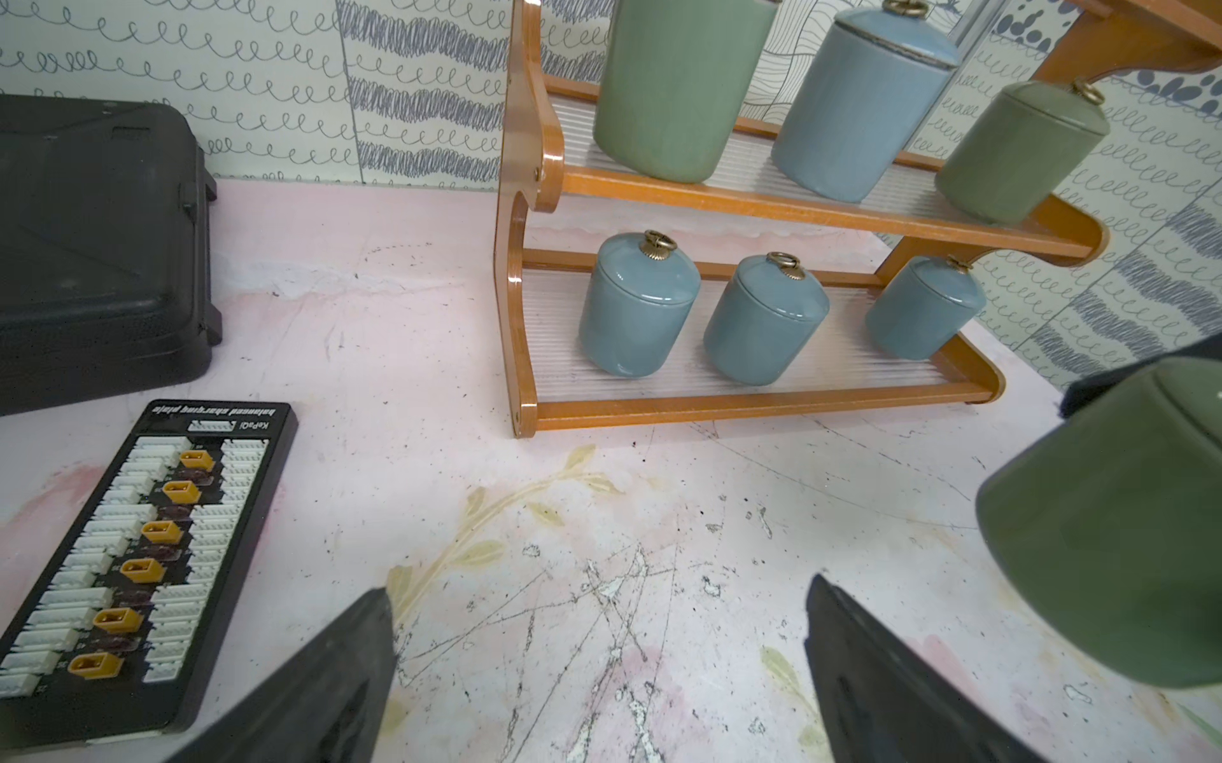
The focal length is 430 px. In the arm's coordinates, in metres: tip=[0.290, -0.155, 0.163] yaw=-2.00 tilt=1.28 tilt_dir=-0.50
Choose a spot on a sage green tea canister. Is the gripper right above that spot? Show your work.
Sage green tea canister: pixel (1041, 125)
Spot straight below the gripper: (529, 733)
Gap right in the image ≈ 0.303 m
Gap up in the image ≈ 0.297 m
Image right, in the arm's axes = (cos(yaw), sin(yaw)) = (cos(-2.00), sin(-2.00)) = (-0.416, -0.909)
Image up, in the arm's axes = (-sin(yaw), cos(yaw)) = (0.909, -0.416)
Move = gap right * image right + gap up * image up = 0.303 * (-0.416, -0.909) + 0.297 * (0.909, -0.416) = (0.144, -0.399) m
Goal = tip + move = (0.290, -0.155) + (0.144, -0.399) = (0.434, -0.554) m
Length of the move = sqrt(0.144^2 + (-0.399)^2) = 0.424 m
Lined up (within 0.02 m)? 0.424 >= 0.02, so no
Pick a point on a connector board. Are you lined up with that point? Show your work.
Connector board: pixel (116, 631)
Spot straight below the gripper: (529, 733)
Gap right in the image ≈ -0.170 m
Gap up in the image ≈ 0.022 m
Image right, in the arm's axes = (cos(yaw), sin(yaw)) = (cos(-2.00), sin(-2.00)) = (-0.416, -0.909)
Image up, in the arm's axes = (-sin(yaw), cos(yaw)) = (0.909, -0.416)
Move = gap right * image right + gap up * image up = -0.170 * (-0.416, -0.909) + 0.022 * (0.909, -0.416) = (0.091, 0.145) m
Goal = tip + move = (0.290, -0.155) + (0.091, 0.145) = (0.381, -0.010) m
Length of the move = sqrt(0.091^2 + 0.145^2) = 0.171 m
Lined up (within 0.02 m)? 0.171 >= 0.02, so no
